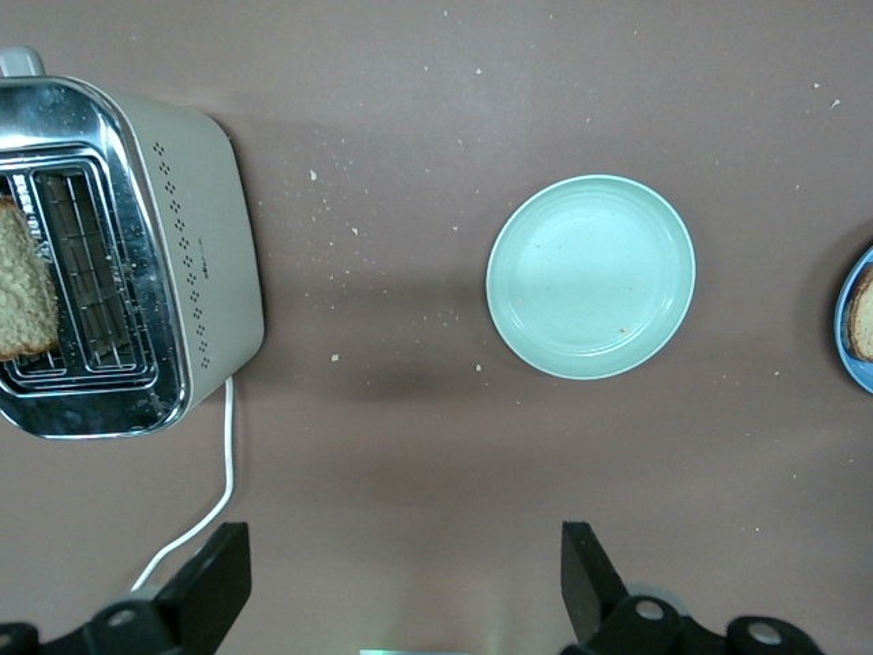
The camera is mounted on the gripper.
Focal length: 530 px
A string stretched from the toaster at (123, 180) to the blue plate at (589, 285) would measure 40.0 centimeters.
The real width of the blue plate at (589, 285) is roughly 19.7 centimeters.
